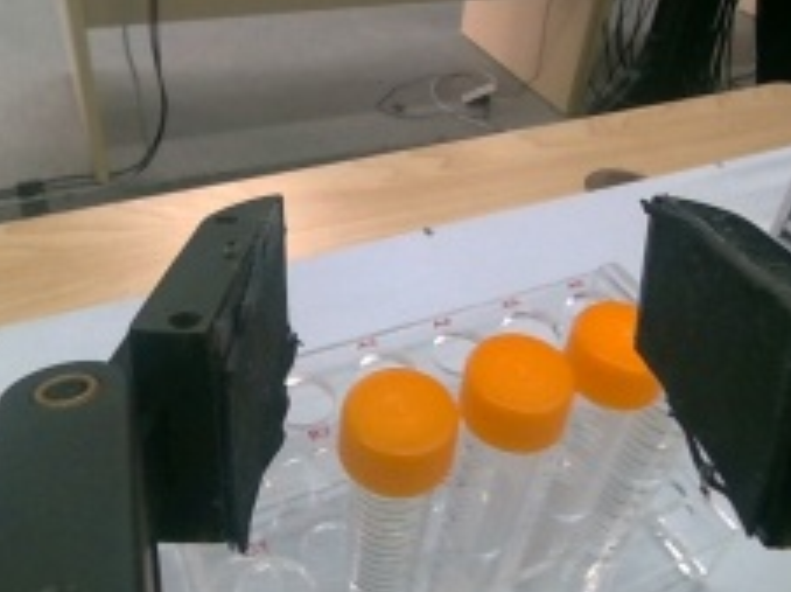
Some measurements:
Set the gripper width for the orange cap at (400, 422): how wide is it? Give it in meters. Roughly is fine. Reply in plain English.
Around 0.02 m across.

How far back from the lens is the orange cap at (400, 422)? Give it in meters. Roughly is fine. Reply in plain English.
It's 0.13 m away.

